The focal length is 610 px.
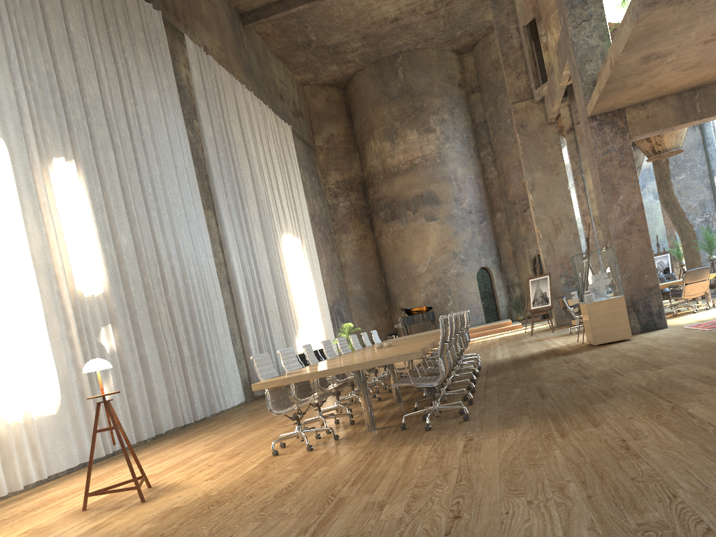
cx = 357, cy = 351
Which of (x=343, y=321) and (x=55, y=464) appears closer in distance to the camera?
(x=55, y=464)

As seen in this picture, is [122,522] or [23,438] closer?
[122,522]

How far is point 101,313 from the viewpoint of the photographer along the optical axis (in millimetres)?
9196

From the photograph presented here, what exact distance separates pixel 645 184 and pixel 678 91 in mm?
15802

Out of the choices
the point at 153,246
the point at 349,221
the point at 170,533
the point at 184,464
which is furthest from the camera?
the point at 349,221

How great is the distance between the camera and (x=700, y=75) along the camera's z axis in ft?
31.6

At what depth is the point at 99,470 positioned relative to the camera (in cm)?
778

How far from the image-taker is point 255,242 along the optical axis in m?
16.1

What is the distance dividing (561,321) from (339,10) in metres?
12.5

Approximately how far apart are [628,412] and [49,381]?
682cm

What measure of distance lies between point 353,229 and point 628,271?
54.3ft

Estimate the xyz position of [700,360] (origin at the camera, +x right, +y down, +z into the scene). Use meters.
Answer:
(3.58, 0.09, 6.42)

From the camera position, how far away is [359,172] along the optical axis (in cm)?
2671

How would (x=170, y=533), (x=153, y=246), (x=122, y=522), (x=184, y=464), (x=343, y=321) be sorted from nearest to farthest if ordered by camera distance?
(x=170, y=533), (x=122, y=522), (x=184, y=464), (x=153, y=246), (x=343, y=321)

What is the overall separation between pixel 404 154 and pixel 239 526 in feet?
74.9

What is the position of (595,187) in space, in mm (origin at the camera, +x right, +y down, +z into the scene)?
(4311, -2976, 11160)

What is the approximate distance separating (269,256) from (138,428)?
8.33 m

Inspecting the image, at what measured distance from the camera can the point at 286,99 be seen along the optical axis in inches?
888

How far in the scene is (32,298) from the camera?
25.8ft

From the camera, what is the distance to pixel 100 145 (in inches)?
393

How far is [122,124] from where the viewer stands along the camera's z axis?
35.7 ft

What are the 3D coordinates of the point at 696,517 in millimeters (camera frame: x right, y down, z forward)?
(1375, 674, 2493)

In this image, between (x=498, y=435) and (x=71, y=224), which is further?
(x=71, y=224)
